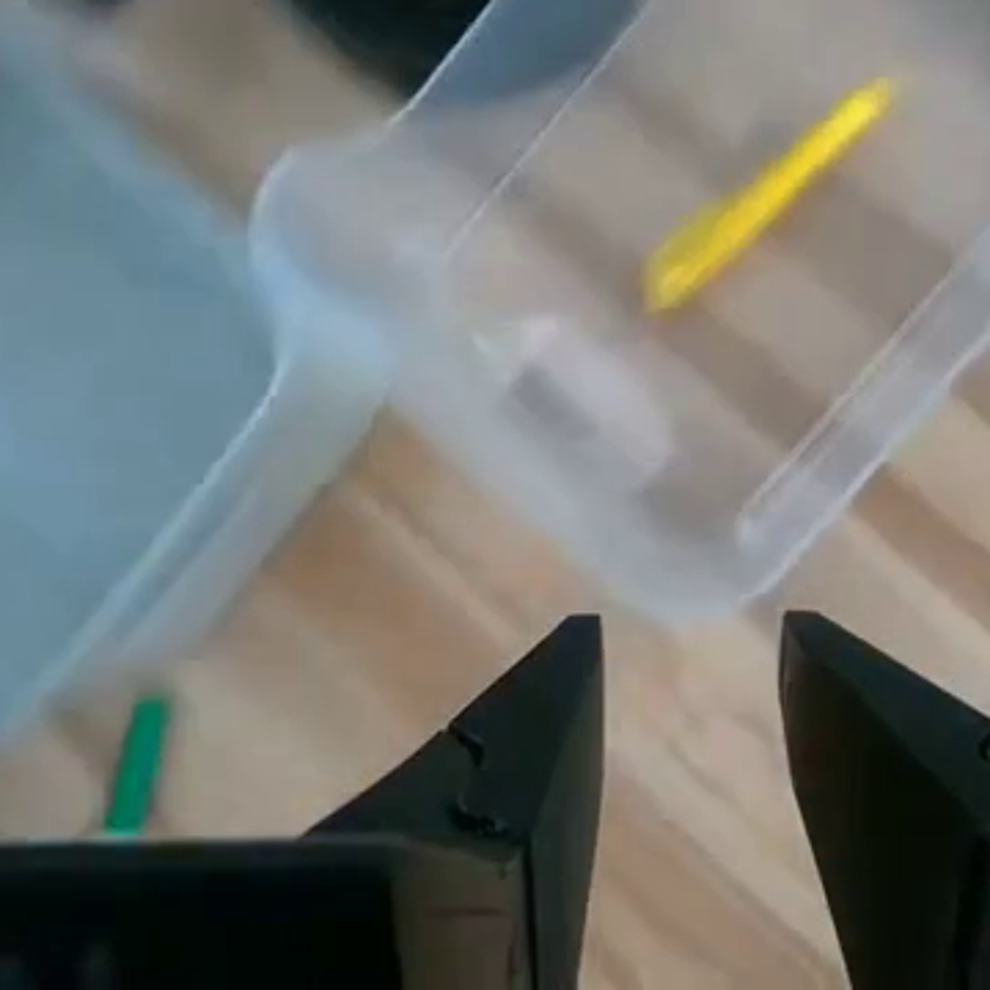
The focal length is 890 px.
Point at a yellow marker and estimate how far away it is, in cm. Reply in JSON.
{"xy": [724, 229], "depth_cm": 25.6}
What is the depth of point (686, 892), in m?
0.263
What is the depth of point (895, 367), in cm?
25.5
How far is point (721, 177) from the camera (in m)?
0.260
